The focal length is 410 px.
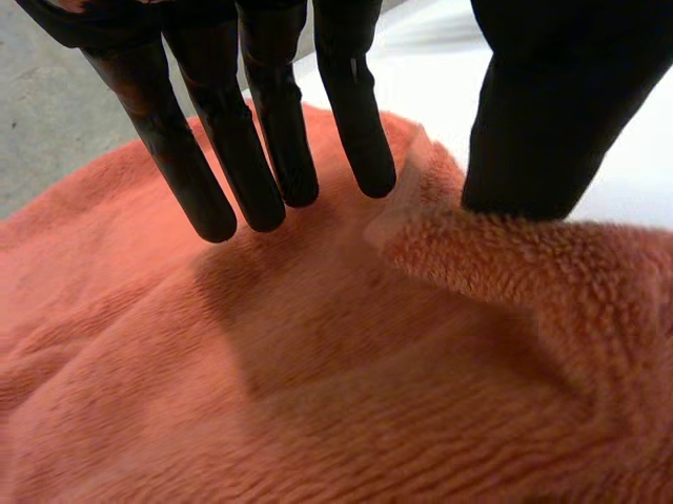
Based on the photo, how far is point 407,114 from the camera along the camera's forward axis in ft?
0.900

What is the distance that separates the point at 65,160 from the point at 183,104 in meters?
0.184

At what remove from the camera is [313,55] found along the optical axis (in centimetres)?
65.4

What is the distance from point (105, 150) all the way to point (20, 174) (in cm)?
11.2

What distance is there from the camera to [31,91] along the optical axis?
53.5cm

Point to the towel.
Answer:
[315,366]

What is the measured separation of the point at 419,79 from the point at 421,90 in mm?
30

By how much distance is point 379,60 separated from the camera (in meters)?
0.415

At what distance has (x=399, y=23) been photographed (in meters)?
0.539

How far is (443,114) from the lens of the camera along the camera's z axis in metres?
0.252

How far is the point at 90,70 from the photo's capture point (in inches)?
21.93

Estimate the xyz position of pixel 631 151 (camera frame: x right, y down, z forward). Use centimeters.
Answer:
(12.8, -4.5, 17.8)

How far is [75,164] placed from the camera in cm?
58.5

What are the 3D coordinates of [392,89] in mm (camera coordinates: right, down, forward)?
(44, -132, 327)

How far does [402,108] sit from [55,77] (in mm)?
509
